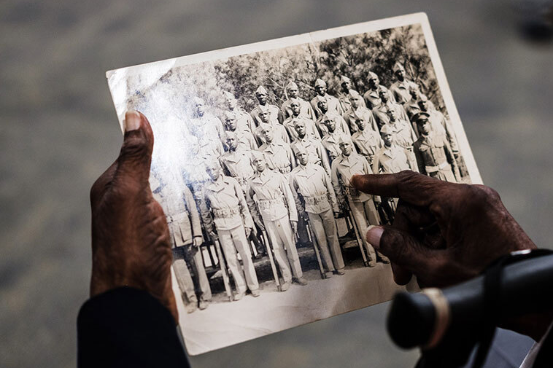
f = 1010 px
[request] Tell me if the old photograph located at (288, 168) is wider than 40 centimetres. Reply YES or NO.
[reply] NO
